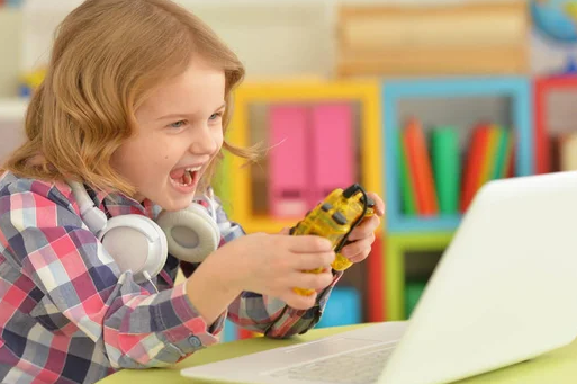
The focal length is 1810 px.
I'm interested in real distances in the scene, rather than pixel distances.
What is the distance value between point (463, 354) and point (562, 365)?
0.23m

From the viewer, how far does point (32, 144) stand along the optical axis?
2076mm

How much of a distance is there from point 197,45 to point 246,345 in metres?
0.33

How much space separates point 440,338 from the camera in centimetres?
139

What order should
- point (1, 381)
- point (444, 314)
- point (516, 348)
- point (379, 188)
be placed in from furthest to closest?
point (379, 188), point (1, 381), point (516, 348), point (444, 314)

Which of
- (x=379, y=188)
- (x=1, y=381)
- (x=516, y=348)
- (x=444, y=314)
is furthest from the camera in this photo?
(x=379, y=188)

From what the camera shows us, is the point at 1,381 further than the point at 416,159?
No

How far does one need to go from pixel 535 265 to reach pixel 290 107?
12.2 feet

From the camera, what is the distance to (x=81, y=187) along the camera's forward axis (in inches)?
76.5

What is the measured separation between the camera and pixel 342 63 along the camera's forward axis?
517cm

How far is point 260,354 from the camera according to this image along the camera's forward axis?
175 centimetres

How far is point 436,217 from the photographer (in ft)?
16.9

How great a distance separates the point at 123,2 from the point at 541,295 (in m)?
0.69

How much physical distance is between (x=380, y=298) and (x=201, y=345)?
3.44 meters

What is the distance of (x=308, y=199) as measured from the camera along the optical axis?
5130 millimetres

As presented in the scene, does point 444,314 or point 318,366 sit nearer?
point 444,314

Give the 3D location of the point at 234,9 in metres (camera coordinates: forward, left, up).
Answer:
(5.70, 0.17, 0.57)

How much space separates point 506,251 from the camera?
1363mm

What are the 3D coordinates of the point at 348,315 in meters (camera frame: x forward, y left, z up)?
(5.11, -0.17, -0.35)

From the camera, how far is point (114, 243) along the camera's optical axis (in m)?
1.87

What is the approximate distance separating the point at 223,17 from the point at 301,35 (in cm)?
26

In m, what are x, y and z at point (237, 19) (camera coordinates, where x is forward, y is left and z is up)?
(5.74, 0.16, 0.55)

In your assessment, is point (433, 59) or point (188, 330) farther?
point (433, 59)
